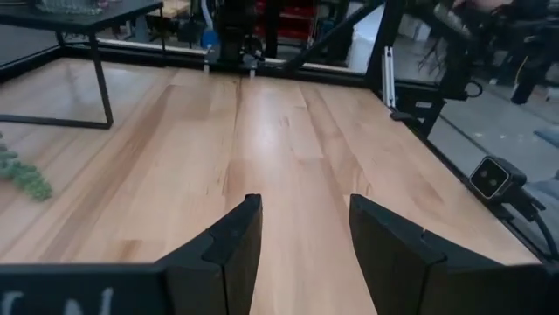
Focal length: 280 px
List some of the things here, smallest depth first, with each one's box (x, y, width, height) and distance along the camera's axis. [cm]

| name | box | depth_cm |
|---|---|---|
| green succulent plant | [0, 142, 52, 59] | 28.2 |
| small black camera | [469, 156, 58, 47] | 36.3 |

